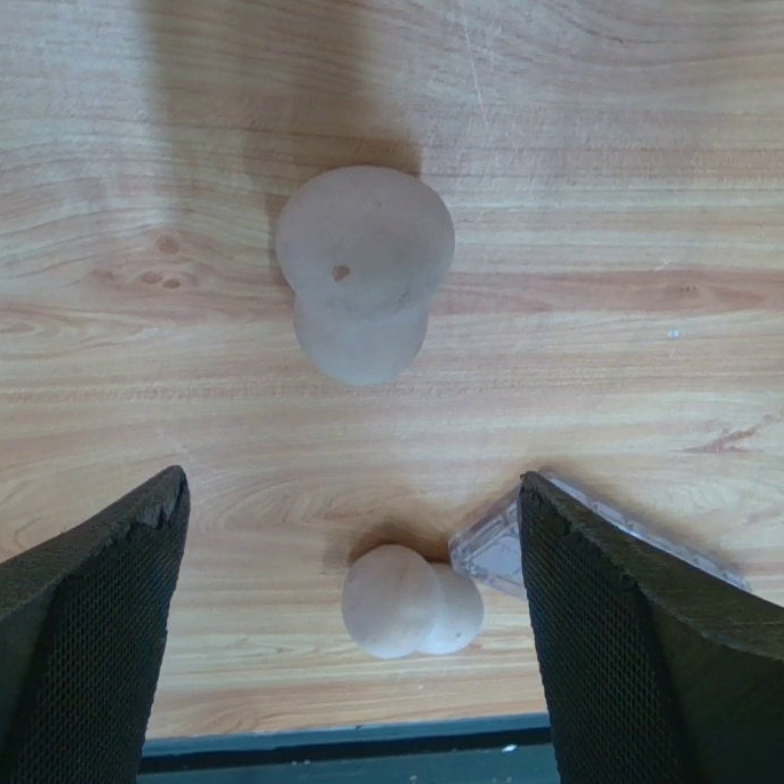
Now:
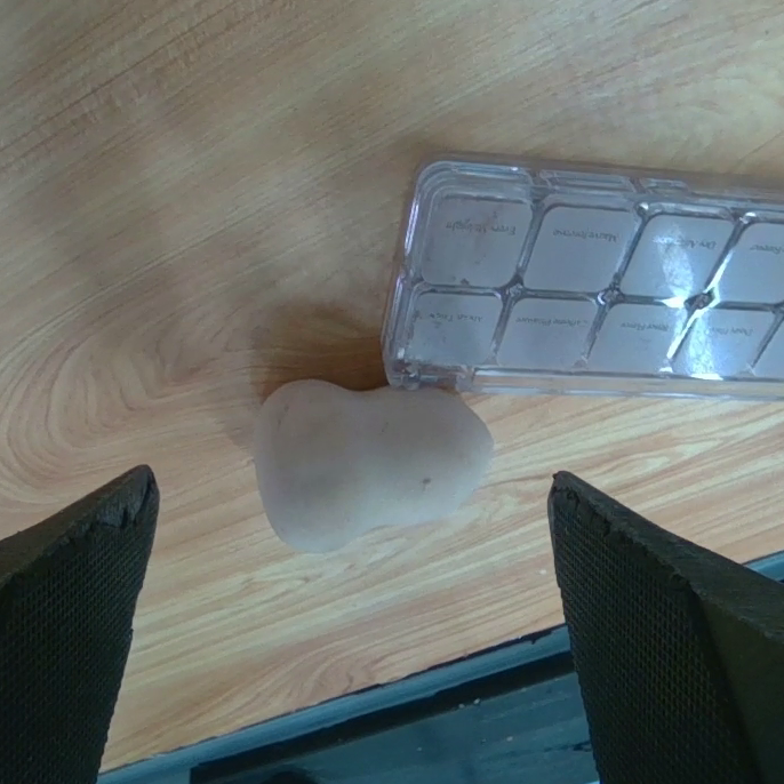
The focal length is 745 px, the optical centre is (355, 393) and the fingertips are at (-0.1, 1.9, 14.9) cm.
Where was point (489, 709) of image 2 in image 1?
[310, 769]
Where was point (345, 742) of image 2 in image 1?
[187, 770]
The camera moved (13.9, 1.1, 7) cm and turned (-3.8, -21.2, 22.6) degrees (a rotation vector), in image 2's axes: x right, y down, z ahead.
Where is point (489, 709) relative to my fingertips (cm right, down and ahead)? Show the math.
Same point in image 1: (310, 769)
Lens distortion: small
With the camera's turn undone = (310, 769) rotated by (3.8, 21.2, -22.6) degrees = (734, 670)
Parallax in x = 734 - 489 = 245 px
Pixels from centre = 734 - 355 = 379 px
Depth = (focal length * move right - pixels from centre * move ahead) / parallax = (745 * 13.9 - 379 * 7) / 245 = (10355.5 - 2653) / 245 = 7702.5 / 245 = 31.4 cm
Right of the camera = (x - centre x) * depth / focal length = (489 - 355) * 31.4 / 745 = 5.6 cm
Down from the camera = (y - centre y) * depth / focal length = (709 - 393) * 31.4 / 745 = 13.3 cm
Offset = (right, down, depth) - fingertips = (5.6, 13.3, 31.4) - (-0.1, 1.9, 14.9) = (5.7, 11.4, 16.5) cm
Would closing now pinch that exact spot? no
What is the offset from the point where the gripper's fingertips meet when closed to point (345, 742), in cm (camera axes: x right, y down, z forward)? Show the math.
Same point in image 1: (187, 770)
Lens distortion: small
With the camera's turn undone = (187, 770) rotated by (3.8, 21.2, -22.6) degrees = (607, 699)
Parallax in x = 607 - 345 = 262 px
Pixels from centre = 607 - 355 = 252 px
Depth = (focal length * move right - pixels from centre * move ahead) / parallax = (745 * 13.9 - 252 * 7) / 262 = (10355.5 - 1764) / 262 = 8591.5 / 262 = 32.8 cm
Right of the camera = (x - centre x) * depth / focal length = (345 - 355) * 32.8 / 745 = -0.4 cm
Down from the camera = (y - centre y) * depth / focal length = (742 - 393) * 32.8 / 745 = 15.4 cm
Offset = (right, down, depth) - fingertips = (-0.4, 15.4, 32.8) - (-0.1, 1.9, 14.9) = (-0.3, 13.5, 17.9) cm
Would closing now pinch that exact spot? no
